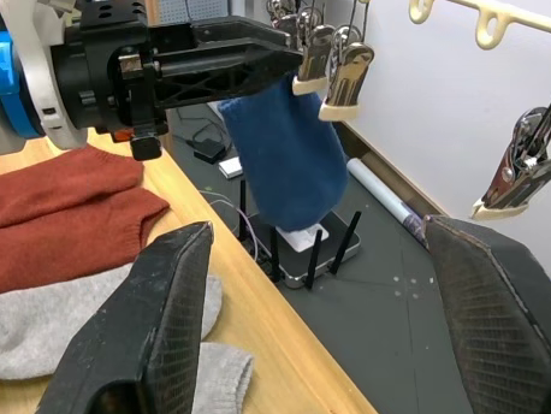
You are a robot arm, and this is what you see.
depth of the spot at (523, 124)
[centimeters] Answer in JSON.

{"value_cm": 18.7}

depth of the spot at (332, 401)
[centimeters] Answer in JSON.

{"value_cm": 35.3}

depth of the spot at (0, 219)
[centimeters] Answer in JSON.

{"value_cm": 43.9}

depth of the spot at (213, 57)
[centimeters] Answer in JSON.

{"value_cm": 21.4}

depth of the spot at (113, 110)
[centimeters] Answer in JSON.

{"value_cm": 21.6}

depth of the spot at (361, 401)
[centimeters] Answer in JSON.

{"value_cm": 35.1}

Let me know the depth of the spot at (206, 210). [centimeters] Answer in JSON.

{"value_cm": 48.0}

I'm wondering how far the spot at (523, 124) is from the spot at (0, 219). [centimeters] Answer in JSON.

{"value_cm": 44.0}

